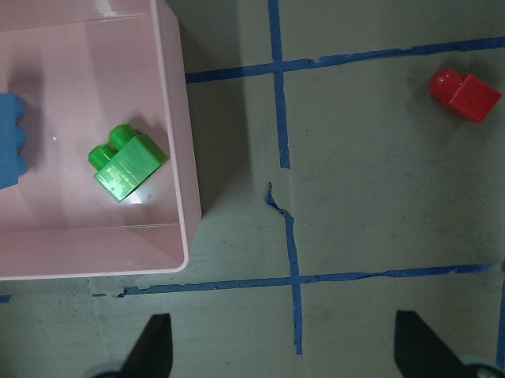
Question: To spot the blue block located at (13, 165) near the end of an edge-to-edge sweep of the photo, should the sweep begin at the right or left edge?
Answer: right

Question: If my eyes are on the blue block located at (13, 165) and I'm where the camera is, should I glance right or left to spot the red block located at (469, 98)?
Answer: right

